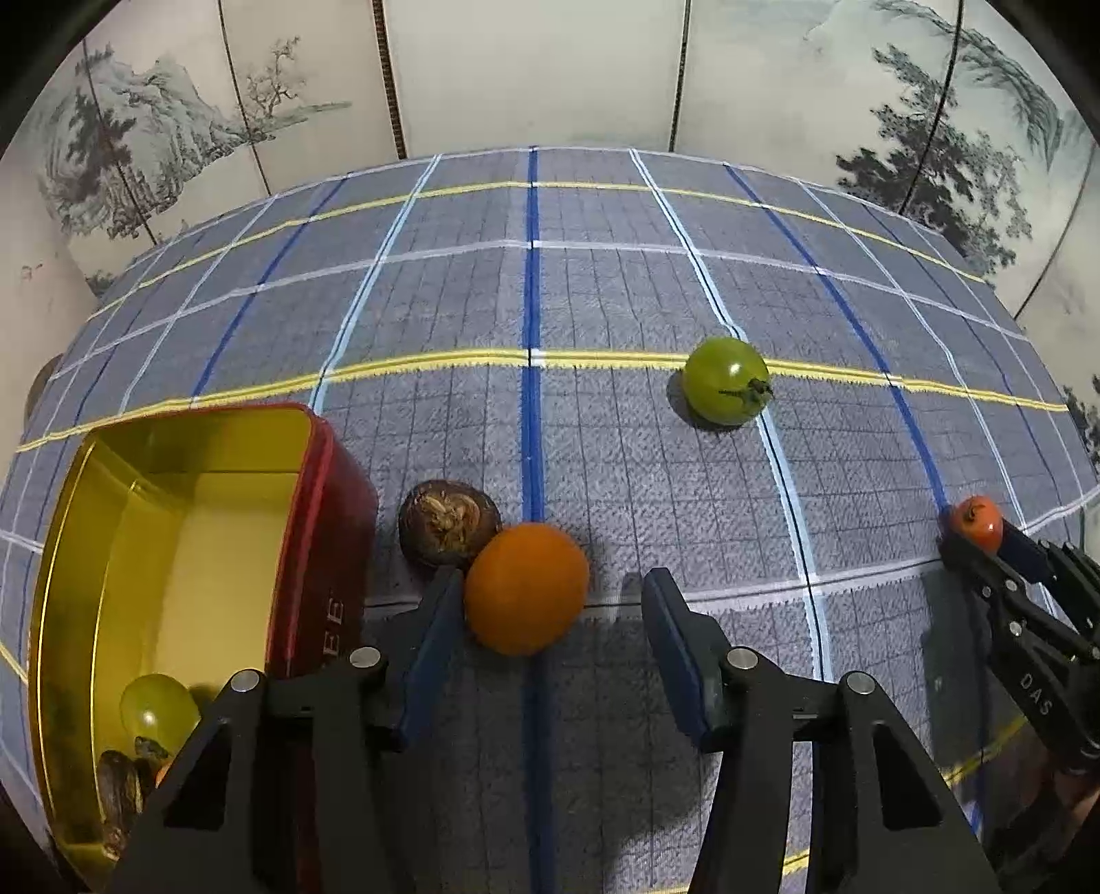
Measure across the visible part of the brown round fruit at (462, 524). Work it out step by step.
True span ≈ 3.5 cm
Edges: (397, 526), (502, 524)
Apparent span = sqrt((502 - 397)^2 + (526 - 524)^2) = 105 px
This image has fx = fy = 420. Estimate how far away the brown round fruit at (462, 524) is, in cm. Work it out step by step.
Distance = focal length * true span / apparent span = 420 * 3.5 / 105 = 14.0 cm
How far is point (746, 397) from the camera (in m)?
0.147
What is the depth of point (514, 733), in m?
0.113
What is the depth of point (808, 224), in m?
0.288
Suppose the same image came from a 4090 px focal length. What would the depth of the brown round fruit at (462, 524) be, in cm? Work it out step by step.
Distance = focal length * true span / apparent span = 4090 * 3.5 / 105 = 136.3 cm
